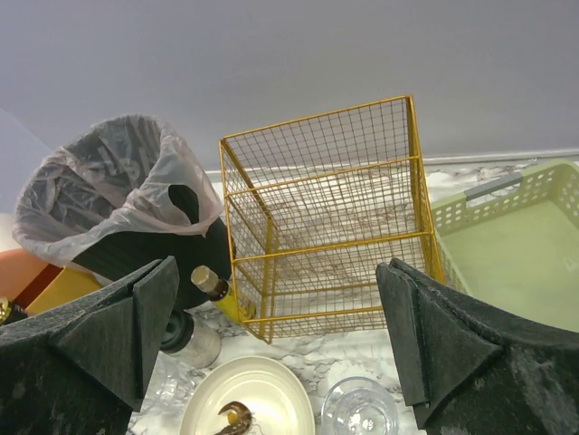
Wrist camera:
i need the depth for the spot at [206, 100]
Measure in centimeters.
About 64.3 cm.
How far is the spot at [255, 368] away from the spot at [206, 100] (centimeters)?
~46.5 cm
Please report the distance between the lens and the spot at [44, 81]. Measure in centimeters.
About 68.7 cm.
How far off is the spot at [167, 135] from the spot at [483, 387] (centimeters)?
About 47.3 cm.
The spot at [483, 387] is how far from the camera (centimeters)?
I'd estimate 7.0 cm.
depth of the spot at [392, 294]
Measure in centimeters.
The camera is 13.1 cm from the spot at [392, 294].
